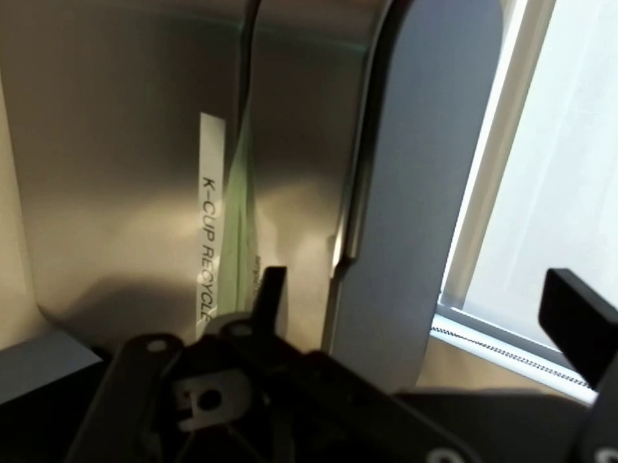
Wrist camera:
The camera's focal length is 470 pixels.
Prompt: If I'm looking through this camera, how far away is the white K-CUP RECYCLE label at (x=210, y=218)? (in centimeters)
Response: 19.6

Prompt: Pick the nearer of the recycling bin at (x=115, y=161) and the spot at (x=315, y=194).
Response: spot at (x=315, y=194)

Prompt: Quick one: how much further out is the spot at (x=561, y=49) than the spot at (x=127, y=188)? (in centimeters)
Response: 45.9

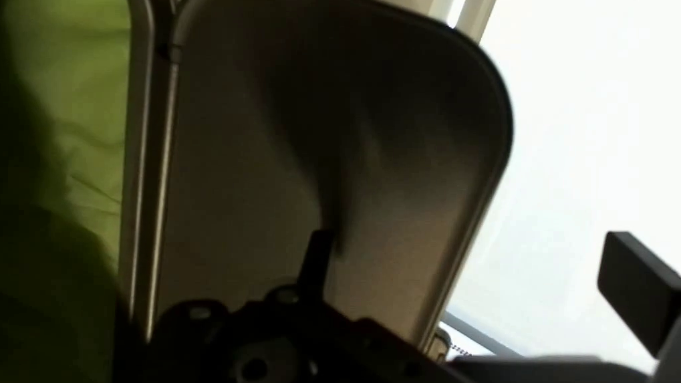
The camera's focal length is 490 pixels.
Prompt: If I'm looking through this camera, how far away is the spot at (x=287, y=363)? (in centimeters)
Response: 11.7

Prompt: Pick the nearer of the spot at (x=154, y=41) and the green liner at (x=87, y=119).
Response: spot at (x=154, y=41)

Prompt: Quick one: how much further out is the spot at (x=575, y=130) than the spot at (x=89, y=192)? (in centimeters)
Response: 40.3

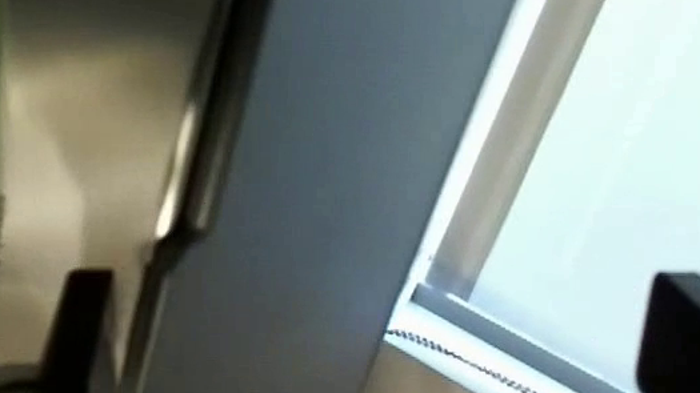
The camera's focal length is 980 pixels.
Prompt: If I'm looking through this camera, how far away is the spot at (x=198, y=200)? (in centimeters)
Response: 15.1

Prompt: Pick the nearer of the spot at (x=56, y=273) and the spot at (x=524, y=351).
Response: spot at (x=56, y=273)

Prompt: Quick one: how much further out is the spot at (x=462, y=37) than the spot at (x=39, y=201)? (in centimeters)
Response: 4.7

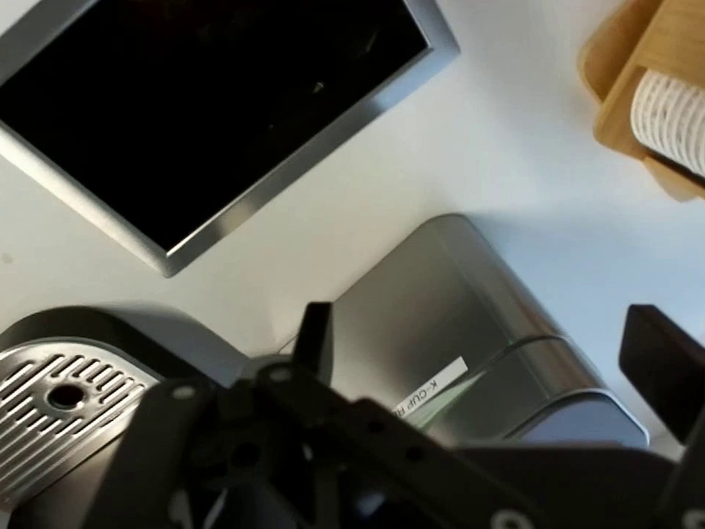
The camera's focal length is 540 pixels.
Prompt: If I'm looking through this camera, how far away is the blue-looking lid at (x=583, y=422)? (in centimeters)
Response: 31.3

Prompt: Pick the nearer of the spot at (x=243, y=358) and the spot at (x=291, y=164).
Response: spot at (x=291, y=164)

